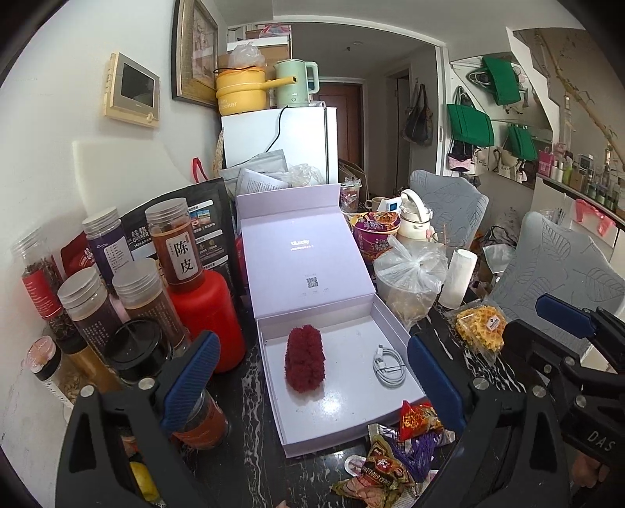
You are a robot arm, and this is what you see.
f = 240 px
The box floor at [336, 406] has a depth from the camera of 11.7 inches.
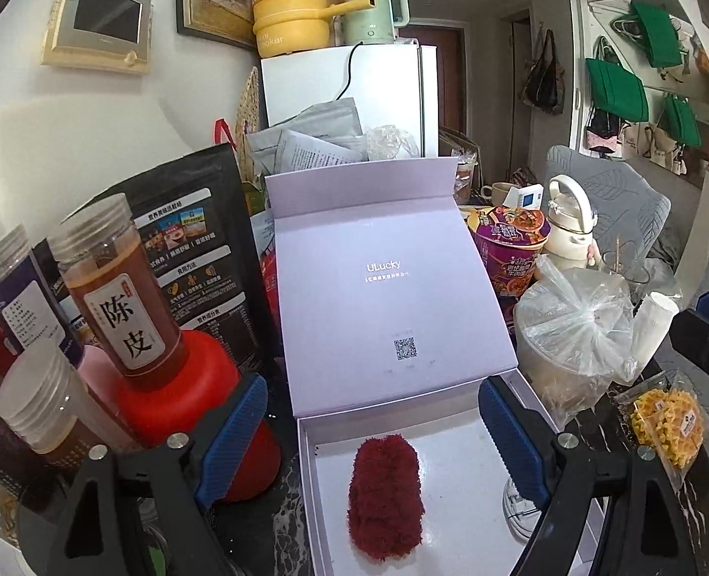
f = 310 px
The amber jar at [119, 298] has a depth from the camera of 5.3 inches.
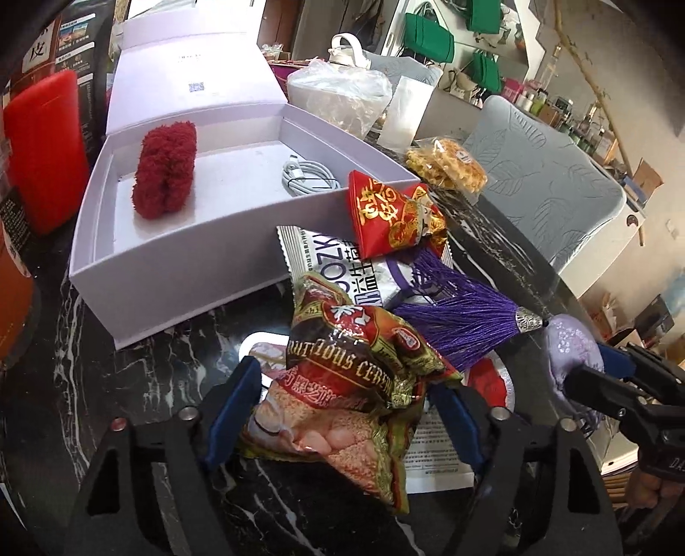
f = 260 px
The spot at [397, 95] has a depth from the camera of 12.3 inches.
